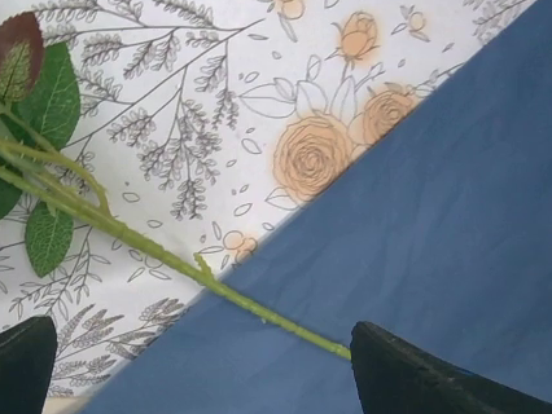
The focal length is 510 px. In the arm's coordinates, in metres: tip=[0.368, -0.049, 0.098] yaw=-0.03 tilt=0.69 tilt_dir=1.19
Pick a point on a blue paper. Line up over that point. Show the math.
Blue paper: pixel (473, 238)
Going straight down, the gripper lands at: (154, 269)
Offset right in the picture ≈ 0.168 m
Offset up in the picture ≈ 0.008 m
Picture right, in the arm's axes = (cos(yaw), sin(yaw)) = (cos(-0.03), sin(-0.03)) = (1.000, -0.030)
Picture up, in the arm's axes = (-sin(yaw), cos(yaw)) = (0.030, 1.000)
Move = offset right × picture right + offset up × picture up = 0.168 × (1.000, -0.030) + 0.008 × (0.030, 1.000) = (0.168, 0.003) m
New position = tip + move = (0.368, -0.049) + (0.168, 0.003) = (0.536, -0.046) m
Length of the move = √(0.168² + 0.003²) = 0.168 m
Lined up to begin with (within 0.02 m)? 0.168 ≥ 0.02, so no
